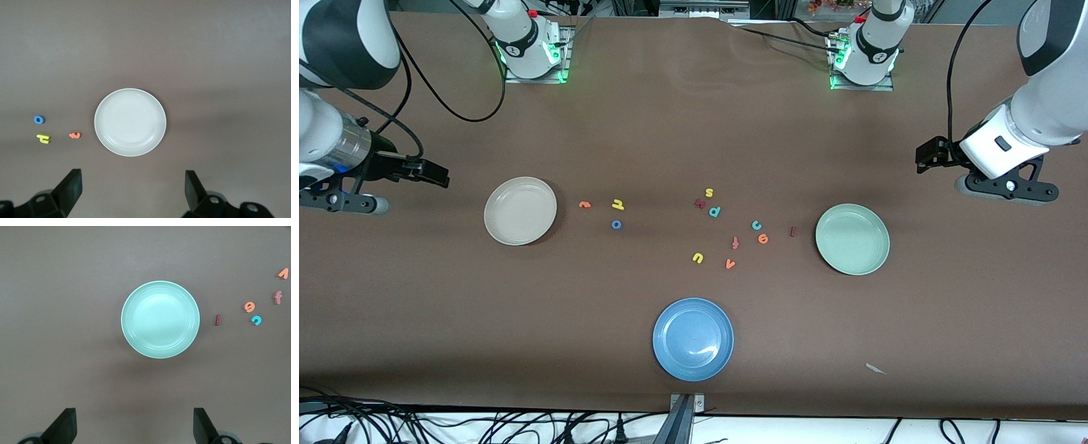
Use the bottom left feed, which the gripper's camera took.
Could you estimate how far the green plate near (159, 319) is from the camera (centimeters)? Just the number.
51.8

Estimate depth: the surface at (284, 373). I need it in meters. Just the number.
0.546

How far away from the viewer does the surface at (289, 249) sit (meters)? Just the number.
0.482

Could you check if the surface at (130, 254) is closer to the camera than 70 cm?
yep

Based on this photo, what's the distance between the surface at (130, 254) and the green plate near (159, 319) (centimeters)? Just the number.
17.9

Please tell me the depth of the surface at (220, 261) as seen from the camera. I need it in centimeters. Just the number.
49.1

